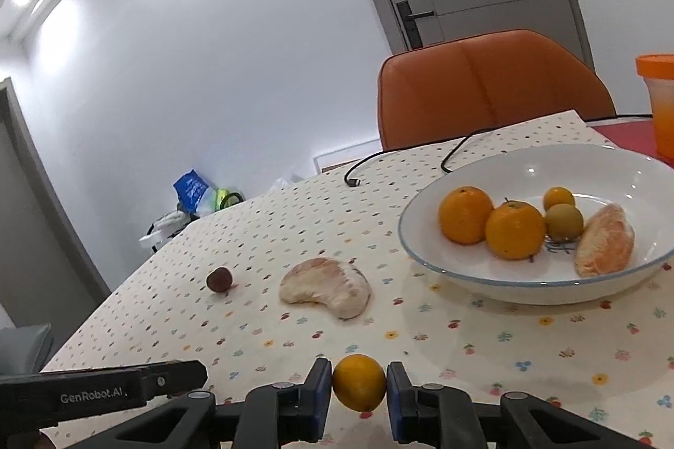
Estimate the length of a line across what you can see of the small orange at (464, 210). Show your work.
True size ≈ 4.1 cm
Endpoints: (455, 242), (472, 186)
Size in pixels = √((472 - 455)² + (242 - 186)²) = 59 px
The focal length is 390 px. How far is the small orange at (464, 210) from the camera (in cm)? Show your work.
Distance = focal length × true size / size in pixels = 390 × 4.1 / 59 = 27.1 cm
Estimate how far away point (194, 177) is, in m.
1.888
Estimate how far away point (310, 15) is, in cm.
143.2
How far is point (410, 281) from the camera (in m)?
0.263
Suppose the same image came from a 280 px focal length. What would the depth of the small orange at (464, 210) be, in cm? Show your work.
Distance = focal length × true size / size in pixels = 280 × 4.1 / 59 = 19.5 cm
